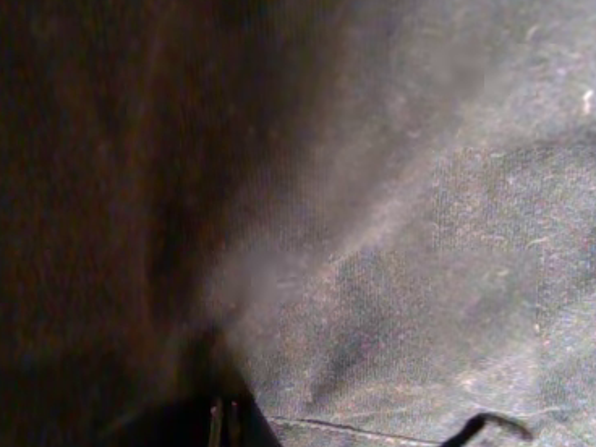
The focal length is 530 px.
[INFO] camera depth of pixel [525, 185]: 0.092 meters.
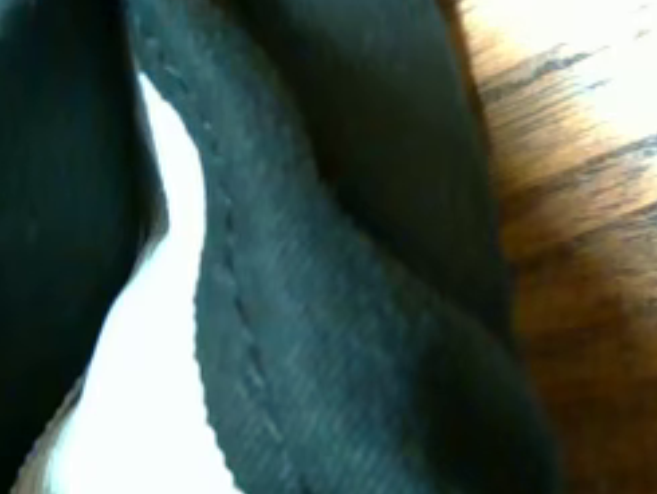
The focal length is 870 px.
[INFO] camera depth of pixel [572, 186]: 0.071 meters.
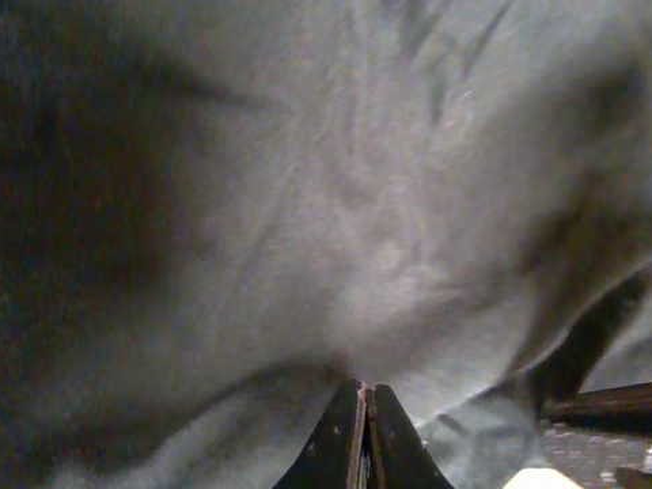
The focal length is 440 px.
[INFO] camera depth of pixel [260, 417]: 0.115 meters.
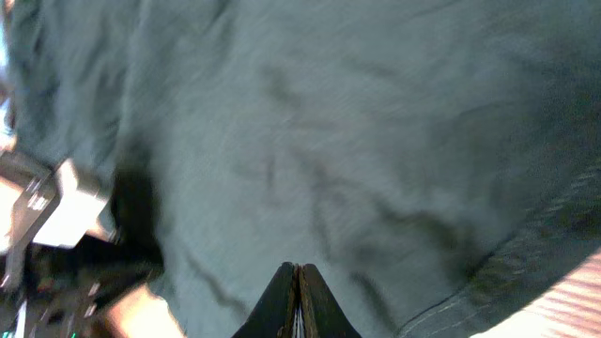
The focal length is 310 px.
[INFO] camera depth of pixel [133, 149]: 0.268 meters.
